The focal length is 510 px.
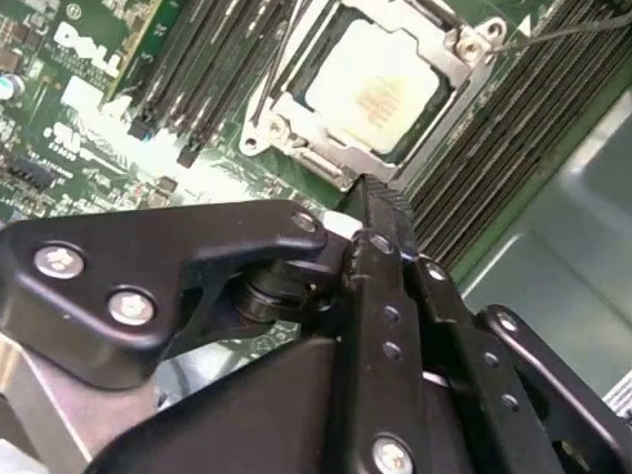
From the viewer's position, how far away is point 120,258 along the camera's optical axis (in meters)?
0.080

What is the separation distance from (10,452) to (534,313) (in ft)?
0.641

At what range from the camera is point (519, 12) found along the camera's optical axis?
7.91 inches

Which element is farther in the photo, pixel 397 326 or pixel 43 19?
pixel 43 19

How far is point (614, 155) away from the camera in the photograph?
208mm

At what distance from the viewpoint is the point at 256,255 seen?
105 millimetres

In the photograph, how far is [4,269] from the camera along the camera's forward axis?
6.9cm

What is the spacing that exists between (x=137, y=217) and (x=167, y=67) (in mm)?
132

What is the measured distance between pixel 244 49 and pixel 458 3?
0.087m

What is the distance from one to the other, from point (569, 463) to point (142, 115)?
18.1 centimetres

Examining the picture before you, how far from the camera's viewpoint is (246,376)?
77mm

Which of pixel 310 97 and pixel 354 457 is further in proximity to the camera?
pixel 310 97

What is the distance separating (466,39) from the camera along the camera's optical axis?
7.87 inches

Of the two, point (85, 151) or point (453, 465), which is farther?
point (85, 151)

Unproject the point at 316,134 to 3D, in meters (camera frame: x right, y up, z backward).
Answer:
(0.000, 0.043, -0.213)

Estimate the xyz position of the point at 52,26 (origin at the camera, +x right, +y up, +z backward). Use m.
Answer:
(-0.102, 0.082, -0.201)

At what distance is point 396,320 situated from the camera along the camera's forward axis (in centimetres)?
9.5
